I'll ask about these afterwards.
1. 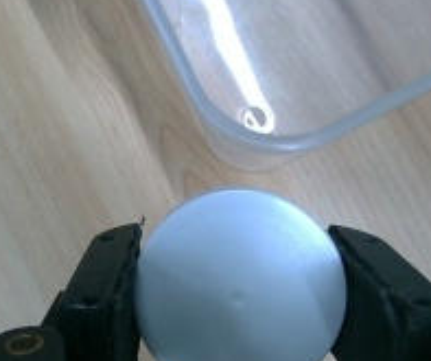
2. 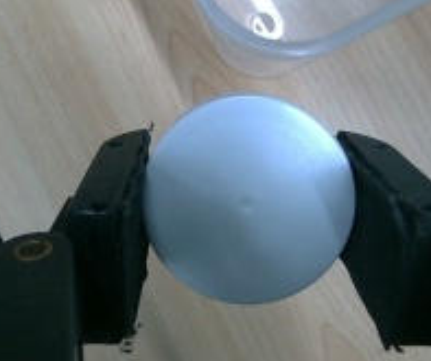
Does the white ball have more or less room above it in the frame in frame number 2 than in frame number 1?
less
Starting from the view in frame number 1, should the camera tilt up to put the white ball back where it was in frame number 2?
no
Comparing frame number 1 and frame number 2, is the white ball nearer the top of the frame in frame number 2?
yes
